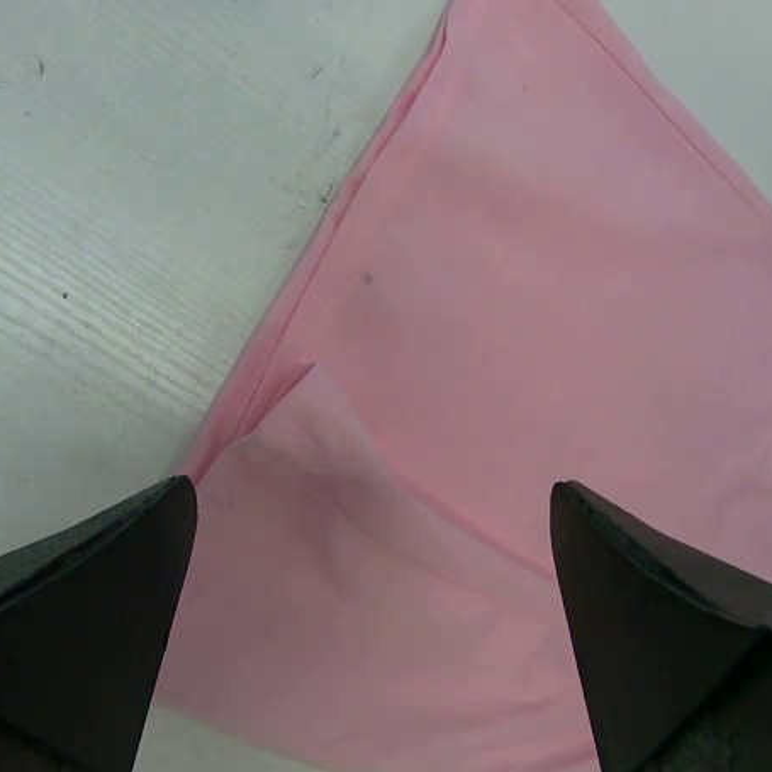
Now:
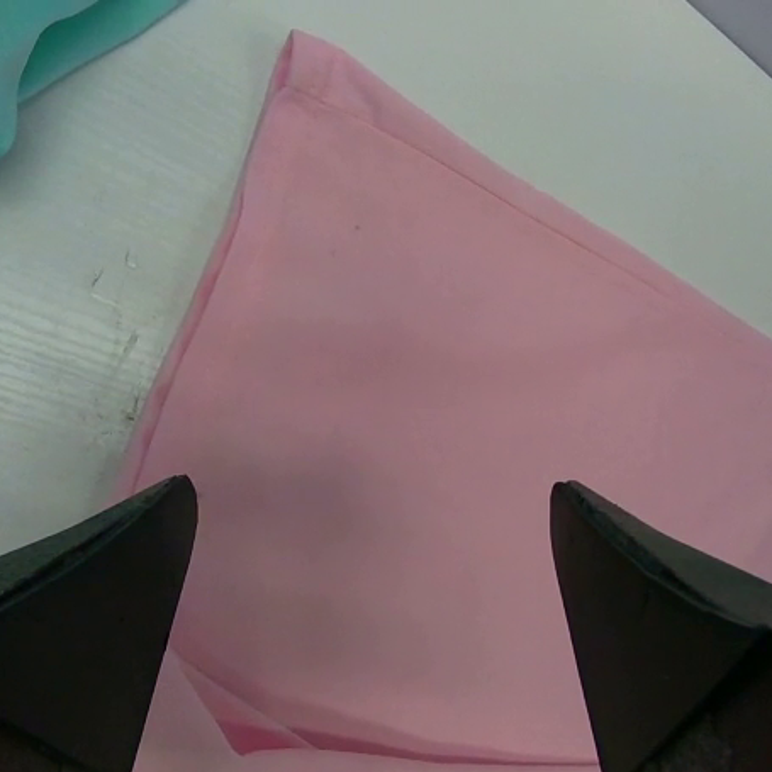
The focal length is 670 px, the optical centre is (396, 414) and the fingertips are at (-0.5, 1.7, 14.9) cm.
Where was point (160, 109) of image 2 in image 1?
out of view
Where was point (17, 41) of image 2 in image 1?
out of view
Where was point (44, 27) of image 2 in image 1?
out of view
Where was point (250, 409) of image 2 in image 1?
[418, 219]
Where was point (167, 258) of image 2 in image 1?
[373, 73]
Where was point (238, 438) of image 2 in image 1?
[405, 241]
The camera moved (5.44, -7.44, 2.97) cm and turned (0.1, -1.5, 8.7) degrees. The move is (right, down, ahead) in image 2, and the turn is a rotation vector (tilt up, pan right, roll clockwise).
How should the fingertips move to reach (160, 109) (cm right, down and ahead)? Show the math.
Same point in image 1: out of view, so can't triangulate
Estimated depth ≈ 21.9 cm
Right of the camera ≈ -7.8 cm
Down from the camera ≈ -10.1 cm
Offset = (right, down, depth) − fingertips = (-7.8, -10.1, 21.9) − (-0.5, 1.7, 14.9) = (-7.3, -11.8, 7.0) cm
Between the fingers? no
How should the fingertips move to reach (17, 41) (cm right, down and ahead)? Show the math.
Same point in image 1: out of view, so can't triangulate
Estimated depth ≈ 16.8 cm
Right of the camera ≈ -9.7 cm
Down from the camera ≈ -9.5 cm
Offset = (right, down, depth) − fingertips = (-9.7, -9.5, 16.8) − (-0.5, 1.7, 14.9) = (-9.2, -11.2, 1.9) cm
Between the fingers? no
